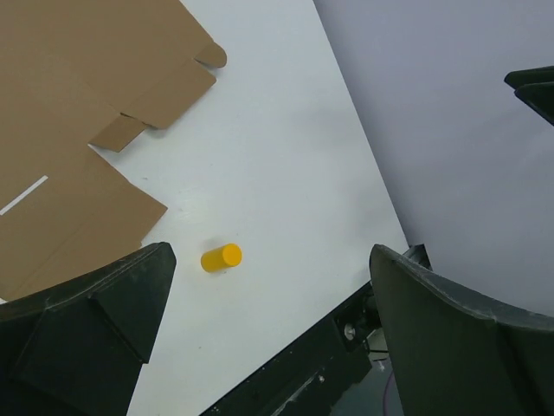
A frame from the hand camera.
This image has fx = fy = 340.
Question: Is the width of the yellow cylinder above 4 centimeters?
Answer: no

